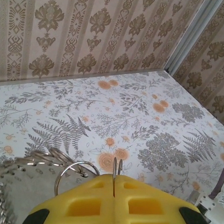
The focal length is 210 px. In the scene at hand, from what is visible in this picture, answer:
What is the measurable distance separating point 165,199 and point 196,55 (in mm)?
855

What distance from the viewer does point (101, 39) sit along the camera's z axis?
0.602 m

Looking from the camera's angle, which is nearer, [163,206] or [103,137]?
[163,206]

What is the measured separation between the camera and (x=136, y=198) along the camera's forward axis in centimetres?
7.1

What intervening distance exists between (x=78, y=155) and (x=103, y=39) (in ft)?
1.150

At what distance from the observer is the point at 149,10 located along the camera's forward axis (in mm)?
619

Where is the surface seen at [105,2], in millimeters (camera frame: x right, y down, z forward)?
(-16, -276, 521)

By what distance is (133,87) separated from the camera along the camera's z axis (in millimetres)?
676

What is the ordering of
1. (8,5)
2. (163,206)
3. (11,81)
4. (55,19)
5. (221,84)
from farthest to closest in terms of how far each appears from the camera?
(221,84)
(11,81)
(55,19)
(8,5)
(163,206)

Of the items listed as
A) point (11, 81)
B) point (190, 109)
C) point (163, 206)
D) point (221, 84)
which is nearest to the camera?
point (163, 206)

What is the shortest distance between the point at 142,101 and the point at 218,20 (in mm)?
420

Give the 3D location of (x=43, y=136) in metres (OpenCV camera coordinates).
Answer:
(-0.140, 0.051, 0.426)

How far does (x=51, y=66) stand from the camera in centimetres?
57.1

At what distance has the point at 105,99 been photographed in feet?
1.918

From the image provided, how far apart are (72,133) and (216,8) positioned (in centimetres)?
66.8

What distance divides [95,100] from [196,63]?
19.29 inches

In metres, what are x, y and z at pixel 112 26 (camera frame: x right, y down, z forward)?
(0.001, -0.242, 0.587)

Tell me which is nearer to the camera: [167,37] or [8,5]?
[8,5]

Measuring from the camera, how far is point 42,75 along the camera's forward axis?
1.892 ft

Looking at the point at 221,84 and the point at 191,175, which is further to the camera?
the point at 221,84

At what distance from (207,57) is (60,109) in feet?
1.969

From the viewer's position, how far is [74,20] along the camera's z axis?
0.507 metres

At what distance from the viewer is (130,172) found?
44.1 cm
